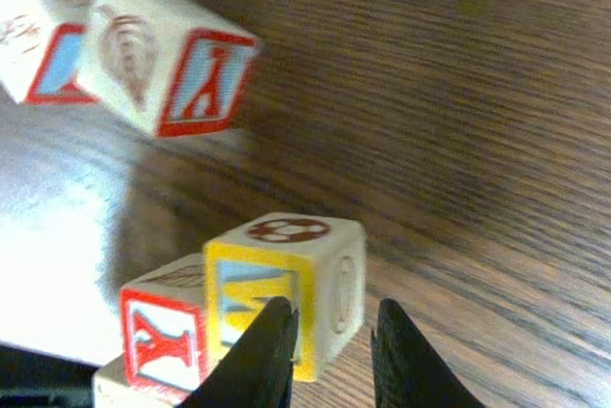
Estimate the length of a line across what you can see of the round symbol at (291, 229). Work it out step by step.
Actual span ~ 2.1 cm
Endpoints: (250, 229), (330, 229)
Span in pixels = 330 - 250 = 80 px
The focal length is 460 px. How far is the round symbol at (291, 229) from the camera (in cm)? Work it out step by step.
Depth = focal length * actual span / span in pixels = 460 * 2.1 / 80 = 12.1 cm
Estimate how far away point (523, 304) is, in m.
0.110
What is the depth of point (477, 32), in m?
0.108
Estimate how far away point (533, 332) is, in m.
0.109
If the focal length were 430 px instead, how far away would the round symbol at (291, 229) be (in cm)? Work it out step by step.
Depth = focal length * actual span / span in pixels = 430 * 2.1 / 80 = 11.3 cm
